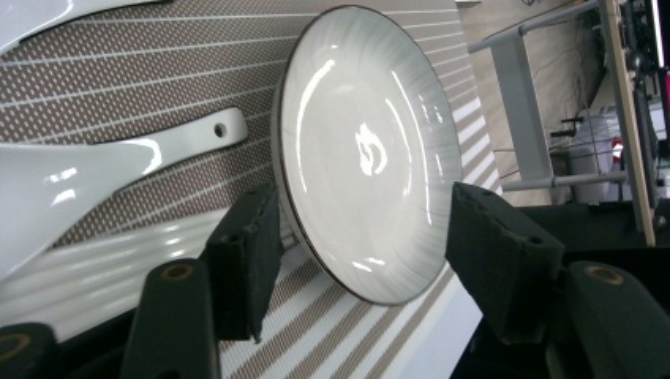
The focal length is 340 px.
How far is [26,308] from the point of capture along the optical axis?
0.11m

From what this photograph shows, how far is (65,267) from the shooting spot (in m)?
0.12

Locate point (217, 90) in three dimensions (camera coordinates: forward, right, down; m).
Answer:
(0.165, -0.056, -0.047)

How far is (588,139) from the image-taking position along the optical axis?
2.88 metres

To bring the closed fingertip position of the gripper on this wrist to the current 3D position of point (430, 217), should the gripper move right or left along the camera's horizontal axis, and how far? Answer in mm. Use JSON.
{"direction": "right", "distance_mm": 65}

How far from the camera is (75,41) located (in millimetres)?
126

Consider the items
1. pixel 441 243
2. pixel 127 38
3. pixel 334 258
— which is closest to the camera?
pixel 127 38

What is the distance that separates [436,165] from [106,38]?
227mm

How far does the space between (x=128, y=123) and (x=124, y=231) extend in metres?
0.04

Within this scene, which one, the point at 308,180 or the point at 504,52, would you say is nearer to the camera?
the point at 308,180

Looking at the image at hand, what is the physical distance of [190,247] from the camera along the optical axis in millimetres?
144

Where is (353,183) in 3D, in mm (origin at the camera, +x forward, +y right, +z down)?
(228, 13, -3)

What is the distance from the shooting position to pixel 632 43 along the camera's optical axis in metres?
1.16

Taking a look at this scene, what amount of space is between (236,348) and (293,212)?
7.0cm

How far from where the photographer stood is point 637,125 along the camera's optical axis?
1.14 m

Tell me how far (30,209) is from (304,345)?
137 mm

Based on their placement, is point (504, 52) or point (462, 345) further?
point (504, 52)

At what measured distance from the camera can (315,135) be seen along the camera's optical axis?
0.21 metres

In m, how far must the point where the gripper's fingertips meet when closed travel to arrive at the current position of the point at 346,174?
0.11

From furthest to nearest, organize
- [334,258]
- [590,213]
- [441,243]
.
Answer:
[590,213]
[441,243]
[334,258]

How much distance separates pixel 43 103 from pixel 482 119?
0.40m

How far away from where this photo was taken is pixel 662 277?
1.14m

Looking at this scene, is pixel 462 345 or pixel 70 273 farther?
pixel 462 345

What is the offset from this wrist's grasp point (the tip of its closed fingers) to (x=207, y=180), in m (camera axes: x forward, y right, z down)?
(0.045, -0.067, -0.010)

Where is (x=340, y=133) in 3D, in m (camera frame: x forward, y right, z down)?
(0.225, 0.004, -0.036)

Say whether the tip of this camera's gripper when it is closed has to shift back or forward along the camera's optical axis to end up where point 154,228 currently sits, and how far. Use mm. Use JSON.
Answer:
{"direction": "forward", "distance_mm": 23}
